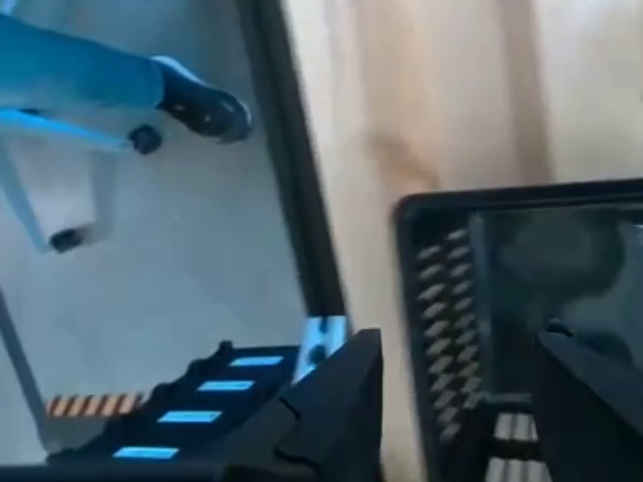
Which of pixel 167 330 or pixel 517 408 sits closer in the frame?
pixel 517 408

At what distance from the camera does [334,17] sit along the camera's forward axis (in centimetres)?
21.5

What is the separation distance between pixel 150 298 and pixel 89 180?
0.306m

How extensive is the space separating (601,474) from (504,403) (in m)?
0.170

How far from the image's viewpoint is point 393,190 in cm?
22.4

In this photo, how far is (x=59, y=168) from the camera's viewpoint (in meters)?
1.396

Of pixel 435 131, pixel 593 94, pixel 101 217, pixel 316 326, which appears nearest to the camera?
pixel 593 94

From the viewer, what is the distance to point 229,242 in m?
1.250

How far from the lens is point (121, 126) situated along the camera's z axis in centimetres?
127.0

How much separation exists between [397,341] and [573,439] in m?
0.161

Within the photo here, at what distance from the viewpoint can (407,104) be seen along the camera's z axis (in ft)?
0.696

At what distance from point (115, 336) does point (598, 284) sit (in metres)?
1.446

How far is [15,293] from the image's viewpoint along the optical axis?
159.1 cm

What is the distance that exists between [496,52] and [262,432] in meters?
0.171

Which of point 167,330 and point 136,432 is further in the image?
point 167,330

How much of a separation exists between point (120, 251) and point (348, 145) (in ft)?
4.159

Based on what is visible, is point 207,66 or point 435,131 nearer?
point 435,131

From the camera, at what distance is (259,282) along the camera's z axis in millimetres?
1241

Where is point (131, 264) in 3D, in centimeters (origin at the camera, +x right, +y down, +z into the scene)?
(-44.5, 5.8, 139.1)

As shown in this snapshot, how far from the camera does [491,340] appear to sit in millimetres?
223

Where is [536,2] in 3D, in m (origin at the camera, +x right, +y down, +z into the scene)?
(0.075, -0.083, 0.182)

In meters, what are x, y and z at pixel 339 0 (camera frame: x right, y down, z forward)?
(0.008, -0.092, 0.212)

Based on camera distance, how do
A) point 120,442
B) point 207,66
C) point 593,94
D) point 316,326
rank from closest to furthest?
point 593,94 → point 316,326 → point 120,442 → point 207,66
